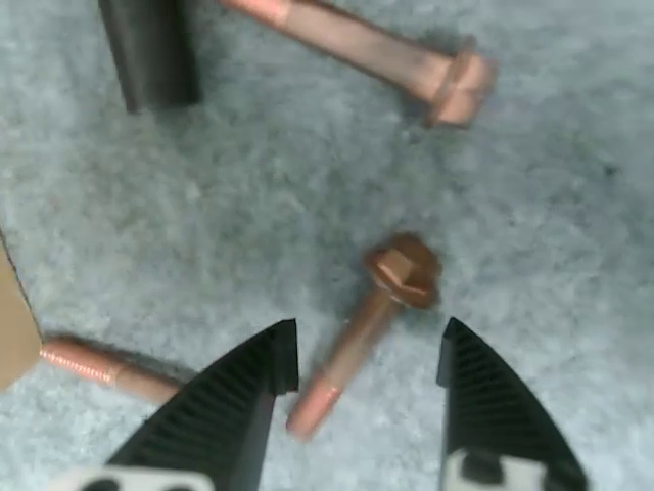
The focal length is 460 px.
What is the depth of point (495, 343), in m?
0.130
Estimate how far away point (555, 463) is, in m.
0.077
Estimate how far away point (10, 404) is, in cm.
17.8
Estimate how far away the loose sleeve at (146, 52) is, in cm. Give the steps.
Real size ≈ 1.8 cm
Edge pixels: (113, 60), (190, 42)
Apparent size = √((190 − 113)² + (60 − 42)²) = 79 px
Distance from the camera = focal length × real size ÷ apparent size = 460 × 1.8 ÷ 79 = 10.5 cm
